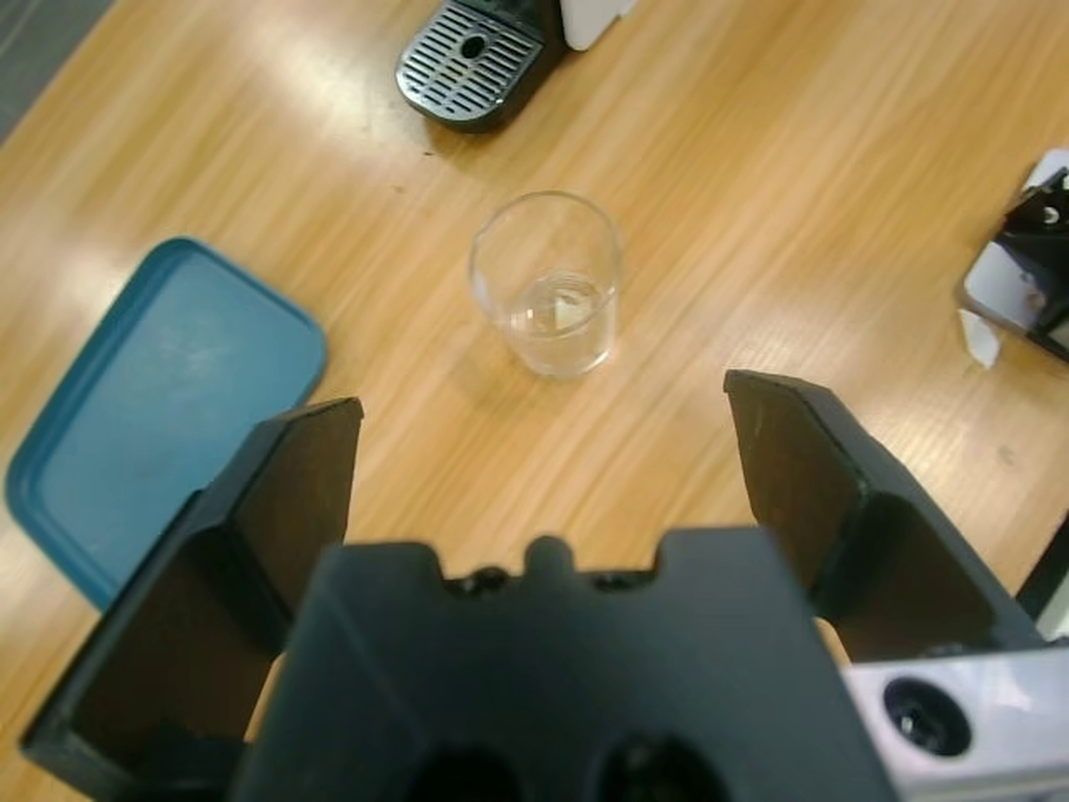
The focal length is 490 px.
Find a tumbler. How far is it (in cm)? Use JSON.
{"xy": [547, 301], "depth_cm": 31.5}
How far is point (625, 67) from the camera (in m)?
0.33
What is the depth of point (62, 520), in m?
0.34
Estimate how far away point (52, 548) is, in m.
0.34
